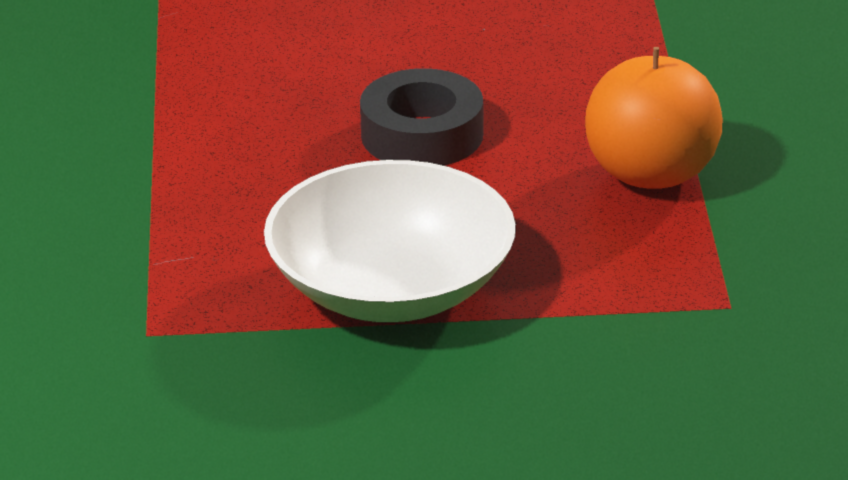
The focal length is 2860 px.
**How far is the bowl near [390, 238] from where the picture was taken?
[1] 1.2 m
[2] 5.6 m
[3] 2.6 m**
1

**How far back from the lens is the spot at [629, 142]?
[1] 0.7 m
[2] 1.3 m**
2

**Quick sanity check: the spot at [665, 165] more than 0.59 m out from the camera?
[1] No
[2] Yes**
2

